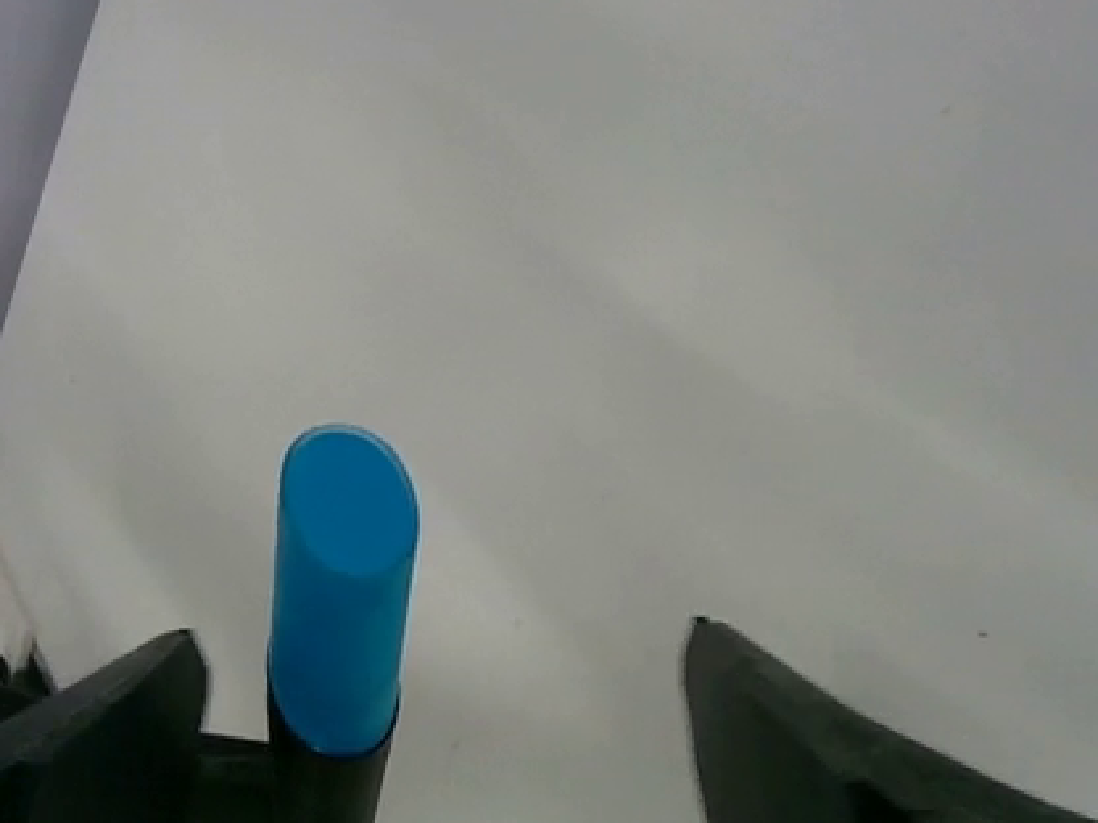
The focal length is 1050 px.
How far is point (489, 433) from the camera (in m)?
0.332
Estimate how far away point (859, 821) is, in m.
0.082
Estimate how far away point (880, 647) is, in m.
0.241
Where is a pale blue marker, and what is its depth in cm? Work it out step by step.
Position in the image: (349, 497)
Endpoints: (276, 587), (407, 594)
Apparent size = √((407 - 276)² + (594 - 587)²) = 131 px
Physical size ≈ 1.5 cm
Depth = focal length · physical size / apparent size = 1050 · 1.5 / 131 = 12.0 cm
